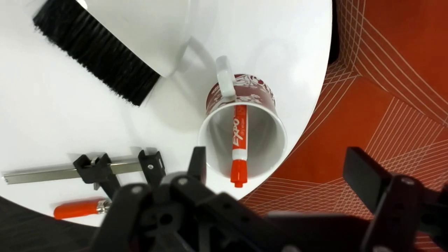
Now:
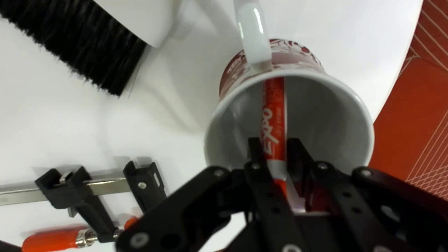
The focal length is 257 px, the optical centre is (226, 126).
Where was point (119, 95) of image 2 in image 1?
[139, 105]
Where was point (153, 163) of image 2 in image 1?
[158, 151]
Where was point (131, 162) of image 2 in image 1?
[142, 151]
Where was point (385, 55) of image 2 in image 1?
[311, 86]
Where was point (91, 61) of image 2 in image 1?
[124, 84]
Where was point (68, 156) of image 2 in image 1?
[97, 145]
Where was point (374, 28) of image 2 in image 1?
[303, 70]
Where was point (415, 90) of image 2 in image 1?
[362, 102]
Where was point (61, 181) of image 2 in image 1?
[92, 163]
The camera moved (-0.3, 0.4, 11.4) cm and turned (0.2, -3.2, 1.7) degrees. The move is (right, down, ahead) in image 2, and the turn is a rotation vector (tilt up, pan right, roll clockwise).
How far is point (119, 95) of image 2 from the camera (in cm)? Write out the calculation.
Match in image 1: (139, 105)
Lens distortion: small
Corrected for the turn = (139, 105) rotated by (-0.2, 3.2, -1.7) degrees = (154, 109)
Shift in x = 154 - 119 = 35 px
Pixels from centre = 154 - 226 = -72 px
Depth = (focal length × move right - pixels from centre × move ahead) / shift = (257 × (-0.3) - (-72) × 11.4) / 35 = (-77.1 - (-820.8)) / 35 = 743.7 / 35 = 21.2 cm
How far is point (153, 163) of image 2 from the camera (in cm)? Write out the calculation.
Match in image 1: (158, 151)
Lens distortion: small
Corrected for the turn = (158, 151) rotated by (-0.2, 3.2, -1.7) degrees = (174, 153)
Shift in x = 174 - 153 = 21 px
Pixels from centre = 174 - 226 = -52 px
Depth = (focal length × move right - pixels from centre × move ahead) / shift = (257 × (-0.3) - (-52) × 11.4) / 21 = (-77.1 - (-592.8)) / 21 = 515.7 / 21 = 24.6 cm
